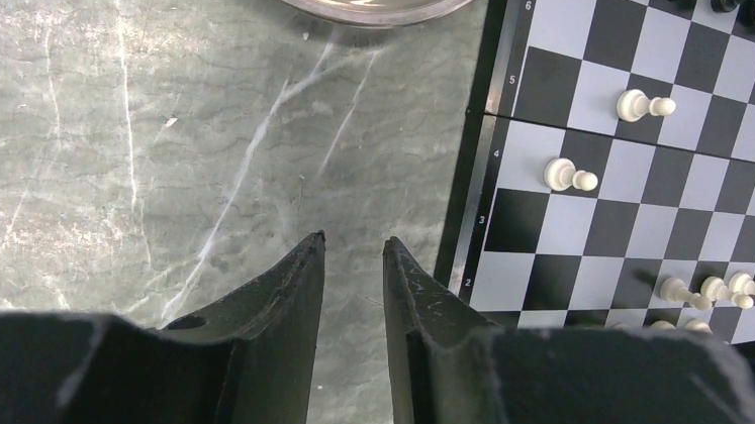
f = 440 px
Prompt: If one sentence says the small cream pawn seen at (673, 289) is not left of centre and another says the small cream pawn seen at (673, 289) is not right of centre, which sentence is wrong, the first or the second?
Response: the second

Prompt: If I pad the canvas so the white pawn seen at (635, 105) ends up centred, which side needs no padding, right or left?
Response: left

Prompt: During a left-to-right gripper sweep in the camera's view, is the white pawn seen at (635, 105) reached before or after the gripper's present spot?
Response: after

